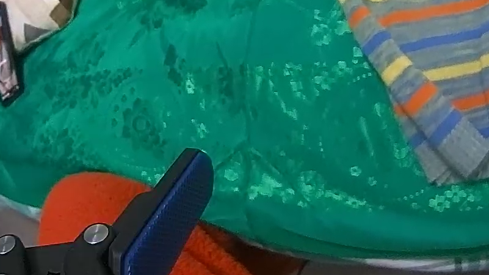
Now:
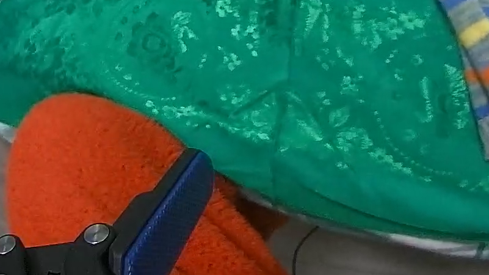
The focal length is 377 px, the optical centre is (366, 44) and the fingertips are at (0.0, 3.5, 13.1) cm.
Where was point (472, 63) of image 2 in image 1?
[396, 98]
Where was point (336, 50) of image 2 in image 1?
[281, 108]
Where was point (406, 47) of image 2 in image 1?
[340, 95]
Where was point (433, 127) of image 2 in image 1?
[376, 161]
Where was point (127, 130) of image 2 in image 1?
[127, 196]
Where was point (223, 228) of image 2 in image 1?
[210, 265]
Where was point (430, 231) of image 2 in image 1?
[395, 253]
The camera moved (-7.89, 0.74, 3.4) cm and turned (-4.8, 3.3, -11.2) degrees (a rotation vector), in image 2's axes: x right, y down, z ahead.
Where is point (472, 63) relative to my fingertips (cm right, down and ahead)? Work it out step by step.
Same point in image 1: (396, 98)
Lens distortion: small
Corrected for the turn = (396, 98) rotated by (4.8, -3.3, 11.2) degrees = (366, 69)
Parallax in x = 366 − 472 = -106 px
Pixels from centre = 366 − 366 = 0 px
Depth = (focal length × move right − pixels from centre × move ahead) / parallax = (377 × (-7.89) − 0 × 3.4) / (-106) = (-2974.53 − 0) / (-106) = -2974.53 / (-106) = 28.1 cm
Right of the camera ≈ 8.1 cm
Down from the camera ≈ 1.4 cm
Offset = (right, down, depth) − fingertips = (8.1, 1.4, 28.1) − (0.0, 3.5, 13.1) = (8.1, -2.1, 15.0) cm
Between the fingers? no
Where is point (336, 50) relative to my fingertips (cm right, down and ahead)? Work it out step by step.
Same point in image 1: (281, 108)
Lens distortion: small
Corrected for the turn = (281, 108) rotated by (4.8, -3.3, 11.2) degrees = (251, 57)
Parallax in x = 251 − 336 = -85 px
Pixels from centre = 251 − 366 = -115 px
Depth = (focal length × move right − pixels from centre × move ahead) / parallax = (377 × (-7.89) − (-115) × 3.4) / (-85) = (-2974.53 − (-391)) / (-85) = -2583.53 / (-85) = 30.4 cm
Right of the camera = (x − centre x) × depth / focal length = (336 − 366) × 30.4 / 377 = -2.4 cm
Down from the camera = (y − centre y) × depth / focal length = (50 − 44) × 30.4 / 377 = 0.5 cm
Offset = (right, down, depth) − fingertips = (-2.4, 0.5, 30.4) − (0.0, 3.5, 13.1) = (-2.4, -3.0, 17.3) cm
Between the fingers? no
